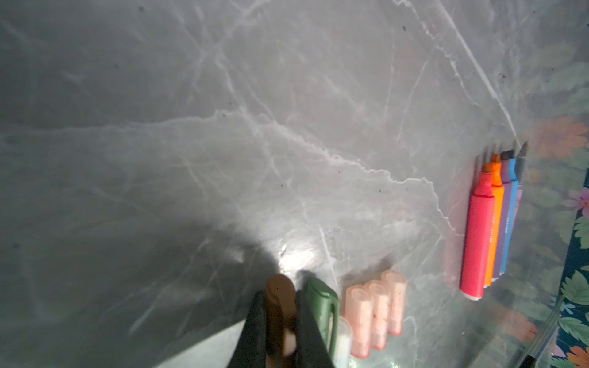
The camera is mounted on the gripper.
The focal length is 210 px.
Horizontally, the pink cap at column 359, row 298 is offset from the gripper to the right.
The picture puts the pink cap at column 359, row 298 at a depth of 12 cm.
